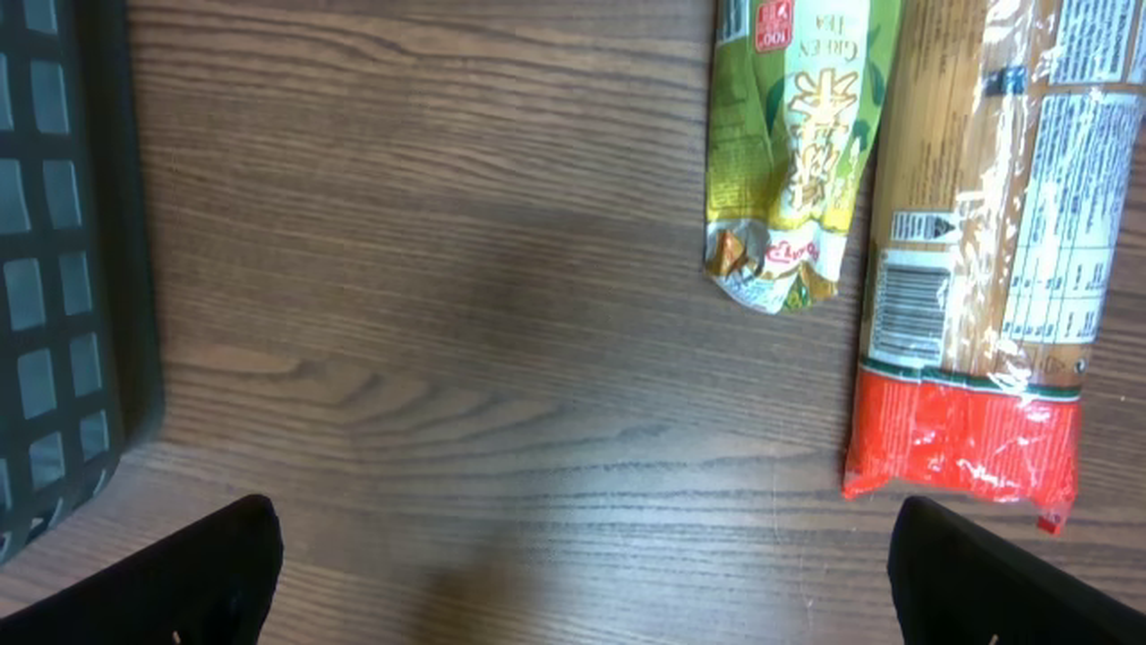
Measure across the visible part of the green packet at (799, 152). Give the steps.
Actual size ≈ 6.0 cm
Edges: (710, 142), (866, 160)
Size in pixels = √((866 - 710)² + (160 - 142)²) = 157 px
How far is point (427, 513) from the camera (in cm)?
30.8
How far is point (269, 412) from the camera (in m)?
0.308
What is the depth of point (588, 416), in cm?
28.2
